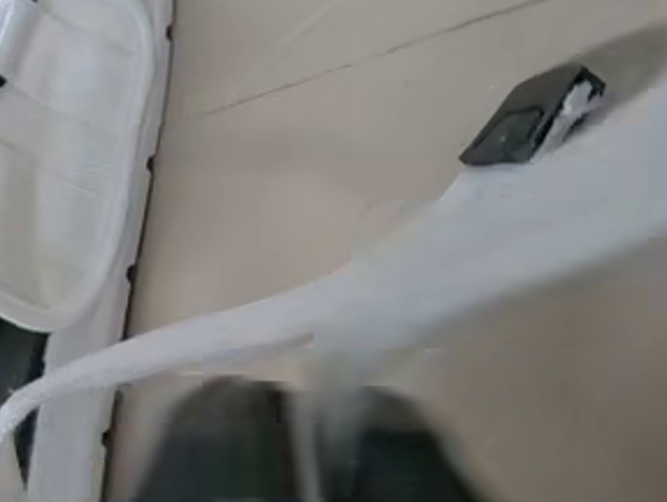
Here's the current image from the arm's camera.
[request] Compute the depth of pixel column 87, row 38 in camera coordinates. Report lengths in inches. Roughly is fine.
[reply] approx. 11in
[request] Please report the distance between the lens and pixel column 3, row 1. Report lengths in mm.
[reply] approx. 267mm
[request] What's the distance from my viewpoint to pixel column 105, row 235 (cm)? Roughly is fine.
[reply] approx. 25cm
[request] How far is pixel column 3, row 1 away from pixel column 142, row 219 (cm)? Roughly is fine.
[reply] approx. 8cm
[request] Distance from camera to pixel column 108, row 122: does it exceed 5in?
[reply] yes
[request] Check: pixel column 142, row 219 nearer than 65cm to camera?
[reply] yes
